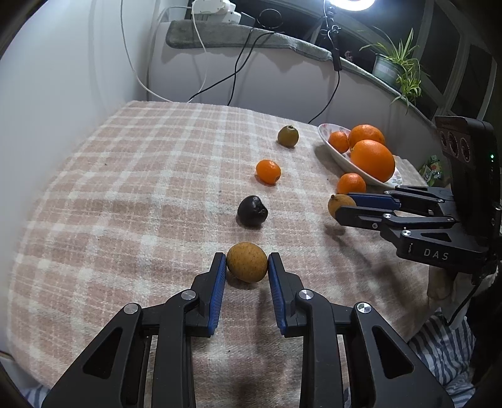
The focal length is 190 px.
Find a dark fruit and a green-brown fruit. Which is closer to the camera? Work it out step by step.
Dark fruit: at (251, 211), depth ≈ 15.5 cm
Green-brown fruit: at (288, 136), depth ≈ 26.7 cm
Comparison: 15.5 < 26.7
Answer: dark fruit
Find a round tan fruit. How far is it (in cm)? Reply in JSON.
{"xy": [246, 262], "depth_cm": 11.1}
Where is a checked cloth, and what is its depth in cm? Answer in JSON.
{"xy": [125, 188], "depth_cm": 15.7}
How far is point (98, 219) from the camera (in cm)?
12.8
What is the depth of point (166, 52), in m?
0.34
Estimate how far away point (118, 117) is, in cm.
25.3
